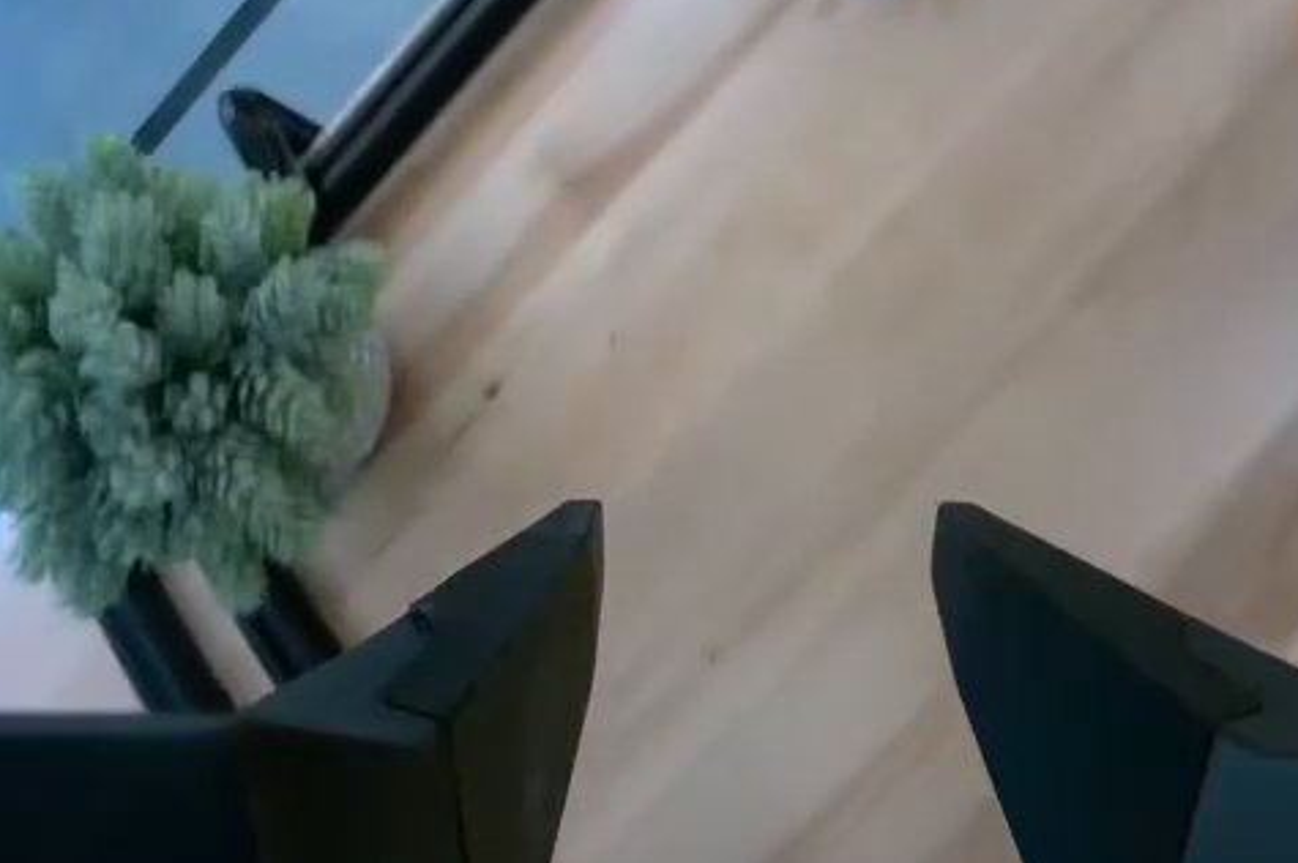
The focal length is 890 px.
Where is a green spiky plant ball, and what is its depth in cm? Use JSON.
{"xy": [168, 386], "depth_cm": 25.2}
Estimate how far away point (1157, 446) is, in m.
0.27
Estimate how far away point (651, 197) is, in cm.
34.1
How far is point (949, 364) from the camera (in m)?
0.29
